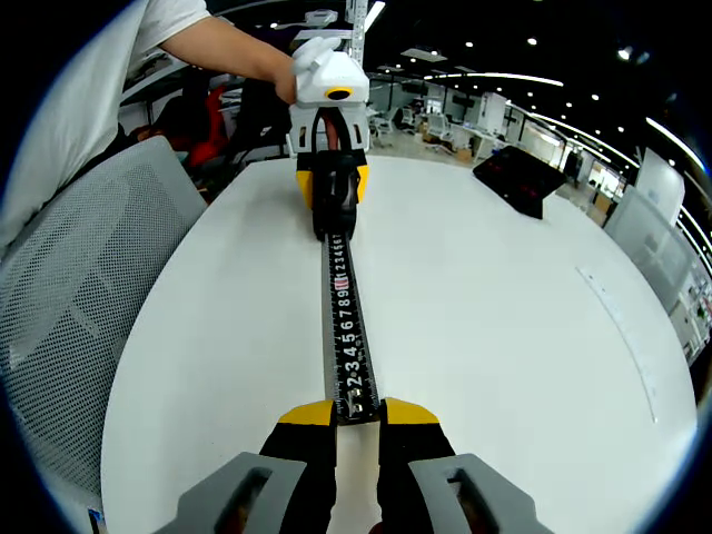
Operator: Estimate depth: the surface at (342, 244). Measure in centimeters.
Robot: about 21.9 centimeters
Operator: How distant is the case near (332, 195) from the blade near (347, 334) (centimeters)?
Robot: about 13.4 centimeters
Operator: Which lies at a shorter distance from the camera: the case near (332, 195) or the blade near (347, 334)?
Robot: the blade
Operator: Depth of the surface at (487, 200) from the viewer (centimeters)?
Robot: about 36.0 centimeters
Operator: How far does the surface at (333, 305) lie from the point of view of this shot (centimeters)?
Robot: about 16.7 centimeters
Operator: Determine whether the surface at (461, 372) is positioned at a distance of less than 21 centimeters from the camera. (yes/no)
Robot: yes
